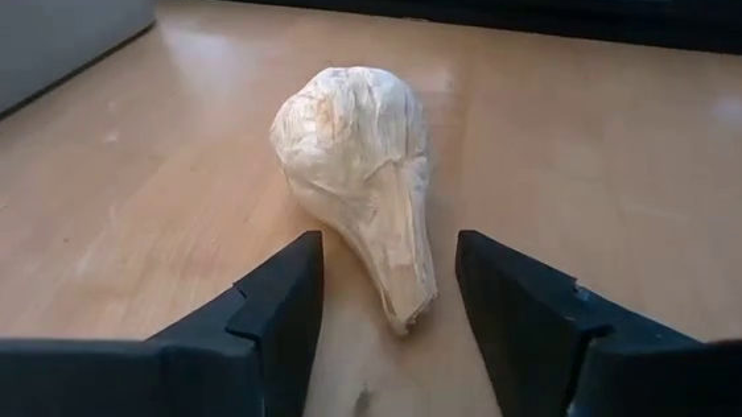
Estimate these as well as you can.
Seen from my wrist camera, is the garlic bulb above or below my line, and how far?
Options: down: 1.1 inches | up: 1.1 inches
up: 1.1 inches
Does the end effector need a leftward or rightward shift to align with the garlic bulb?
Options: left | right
left
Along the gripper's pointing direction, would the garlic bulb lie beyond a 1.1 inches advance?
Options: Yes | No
No
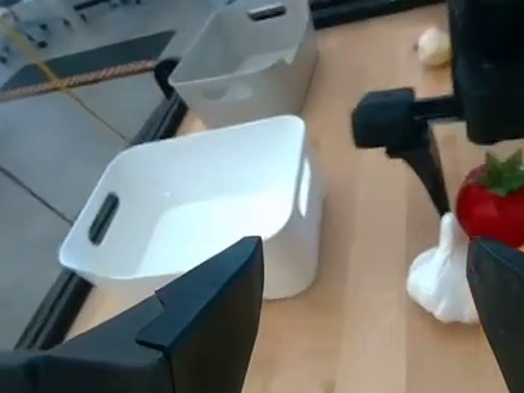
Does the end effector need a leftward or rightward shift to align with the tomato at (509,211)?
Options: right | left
right
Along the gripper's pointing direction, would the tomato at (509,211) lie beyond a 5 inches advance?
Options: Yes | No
Yes
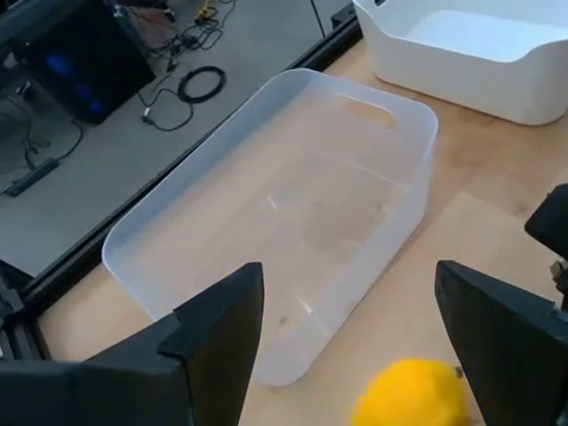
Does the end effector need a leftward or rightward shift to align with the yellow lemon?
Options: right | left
right
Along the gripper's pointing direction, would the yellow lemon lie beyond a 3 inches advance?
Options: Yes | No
No
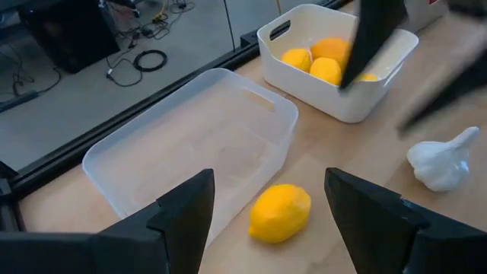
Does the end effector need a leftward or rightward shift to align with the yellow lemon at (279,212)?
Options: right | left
right
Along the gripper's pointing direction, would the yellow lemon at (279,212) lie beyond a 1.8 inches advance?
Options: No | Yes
Yes
